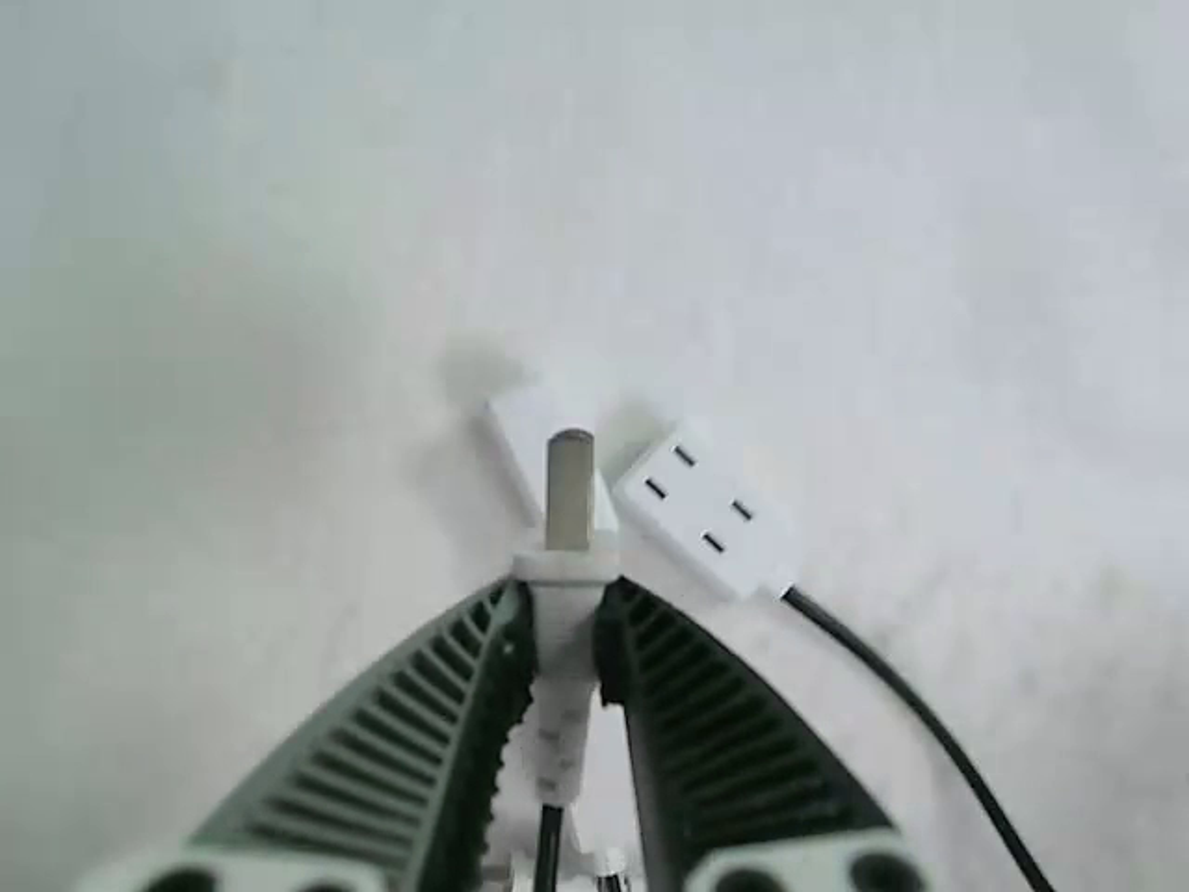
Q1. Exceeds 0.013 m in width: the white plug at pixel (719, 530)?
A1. yes

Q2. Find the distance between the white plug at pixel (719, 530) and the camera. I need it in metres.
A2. 0.235 m

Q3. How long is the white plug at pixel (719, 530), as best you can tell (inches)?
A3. 2.2 in

